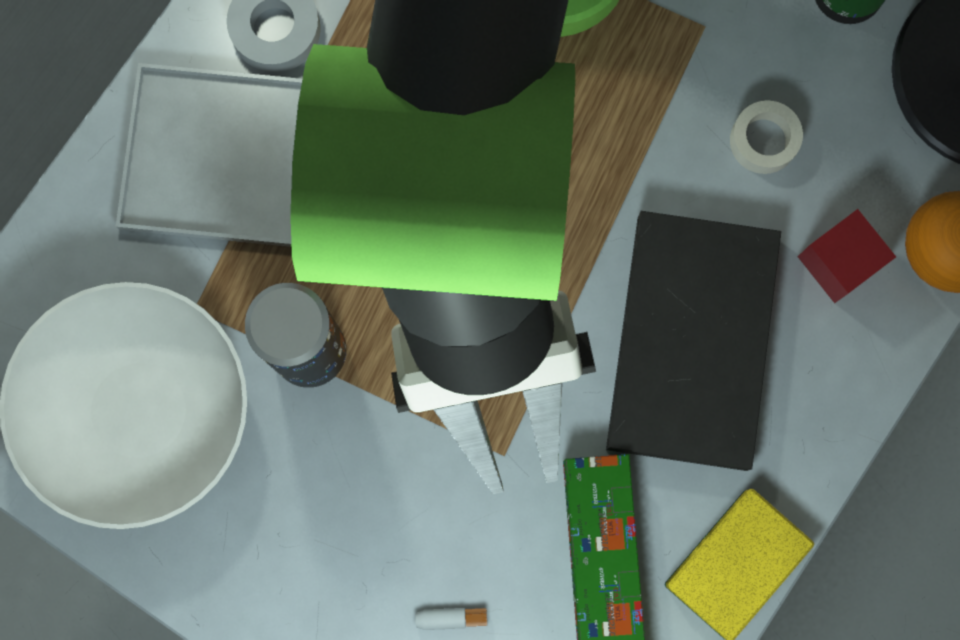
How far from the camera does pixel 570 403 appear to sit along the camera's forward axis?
1093mm

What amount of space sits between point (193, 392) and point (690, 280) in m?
0.358

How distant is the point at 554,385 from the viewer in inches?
26.85

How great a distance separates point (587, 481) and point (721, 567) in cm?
10.8

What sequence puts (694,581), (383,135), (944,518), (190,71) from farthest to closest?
(944,518), (190,71), (694,581), (383,135)

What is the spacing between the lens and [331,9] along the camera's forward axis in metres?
1.136

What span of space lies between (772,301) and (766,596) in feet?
0.665

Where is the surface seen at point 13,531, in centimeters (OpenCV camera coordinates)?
(-52.0, 23.6, 172.3)

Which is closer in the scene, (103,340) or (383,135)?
(383,135)

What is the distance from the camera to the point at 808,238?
43.70 inches

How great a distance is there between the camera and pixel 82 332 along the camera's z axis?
1.081 metres

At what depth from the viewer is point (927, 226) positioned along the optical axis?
3.463 ft

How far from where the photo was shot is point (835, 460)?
108.6 cm

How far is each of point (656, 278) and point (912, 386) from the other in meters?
0.198

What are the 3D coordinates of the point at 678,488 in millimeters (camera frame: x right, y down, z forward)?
(139, 118, 1084)

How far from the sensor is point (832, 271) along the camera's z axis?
106.3 centimetres

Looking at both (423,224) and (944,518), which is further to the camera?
(944,518)
